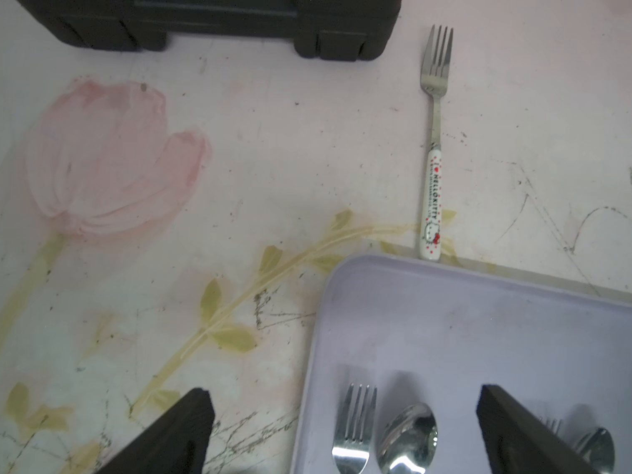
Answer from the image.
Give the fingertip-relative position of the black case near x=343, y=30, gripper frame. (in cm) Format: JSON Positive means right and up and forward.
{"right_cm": -0.2, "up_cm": 12.4, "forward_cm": 17.1}
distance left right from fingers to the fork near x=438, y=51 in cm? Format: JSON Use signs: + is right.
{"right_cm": 8.0}
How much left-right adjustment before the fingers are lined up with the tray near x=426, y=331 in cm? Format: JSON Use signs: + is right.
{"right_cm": 5.7}
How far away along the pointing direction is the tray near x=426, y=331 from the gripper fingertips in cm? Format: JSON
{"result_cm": 8.9}
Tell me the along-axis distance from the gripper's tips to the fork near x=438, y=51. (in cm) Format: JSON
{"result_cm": 22.4}
